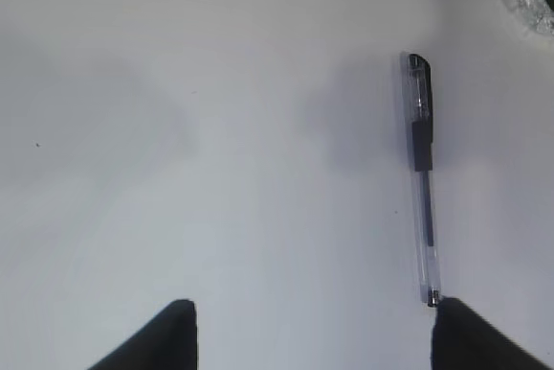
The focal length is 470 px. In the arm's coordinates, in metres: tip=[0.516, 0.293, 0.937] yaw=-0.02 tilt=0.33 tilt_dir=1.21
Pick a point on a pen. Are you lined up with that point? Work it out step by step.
Pen: pixel (422, 175)
Where the gripper would land: (280, 246)
Gap right in the image ≈ 0.085 m
Gap up in the image ≈ 0.043 m
Image right, in the arm's axes = (cos(yaw), sin(yaw)) = (cos(-0.02), sin(-0.02)) = (1.000, -0.020)
Image up, in the arm's axes = (-sin(yaw), cos(yaw)) = (0.020, 1.000)
Move = gap right × image right + gap up × image up = 0.085 × (1.000, -0.020) + 0.043 × (0.020, 1.000) = (0.086, 0.041) m
Goal = tip + move = (0.516, 0.293) + (0.086, 0.041) = (0.602, 0.334) m
Length of the move = √(0.086² + 0.041²) = 0.095 m
Lined up (within 0.02 m)? 0.095 ≥ 0.02, so no
